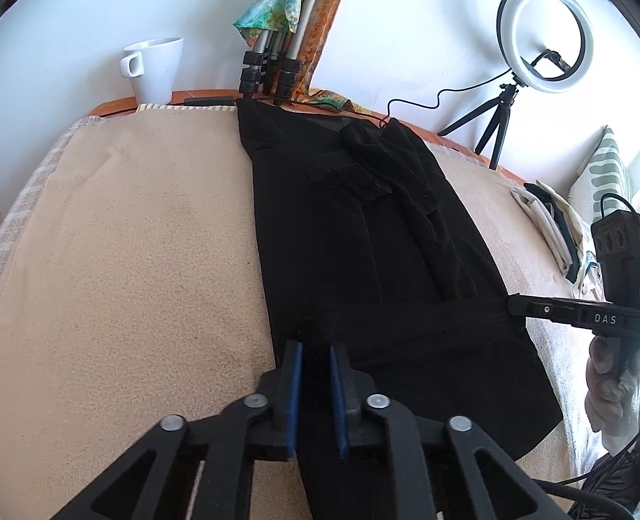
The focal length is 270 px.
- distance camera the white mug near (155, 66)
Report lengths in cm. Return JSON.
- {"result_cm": 22.8}
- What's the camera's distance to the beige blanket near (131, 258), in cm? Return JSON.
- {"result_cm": 14.3}
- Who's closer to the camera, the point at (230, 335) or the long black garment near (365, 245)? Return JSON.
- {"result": "point at (230, 335)"}
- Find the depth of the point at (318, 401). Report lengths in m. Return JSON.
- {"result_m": 0.120}
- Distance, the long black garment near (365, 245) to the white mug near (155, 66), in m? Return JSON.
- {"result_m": 0.335}
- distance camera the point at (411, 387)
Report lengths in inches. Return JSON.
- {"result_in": 5.5}
